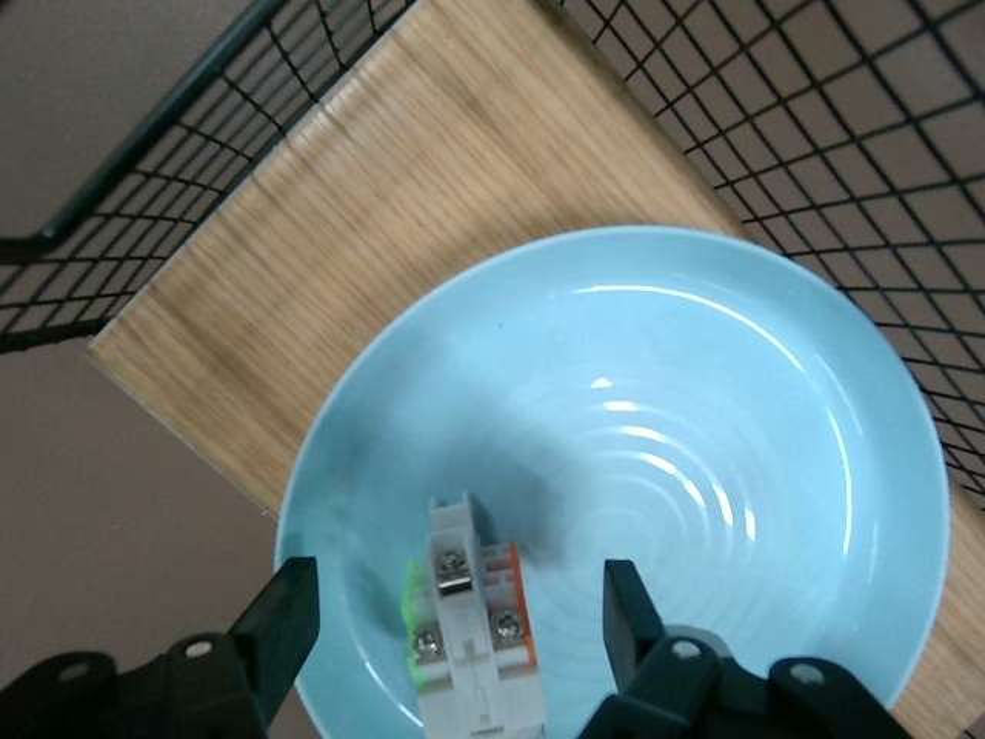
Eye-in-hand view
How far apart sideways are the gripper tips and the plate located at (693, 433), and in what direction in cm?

6.6 right

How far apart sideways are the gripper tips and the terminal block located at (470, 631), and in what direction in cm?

0.4 right

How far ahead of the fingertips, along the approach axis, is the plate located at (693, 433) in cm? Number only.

1.1

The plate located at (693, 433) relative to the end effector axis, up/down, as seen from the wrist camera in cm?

4.5 up

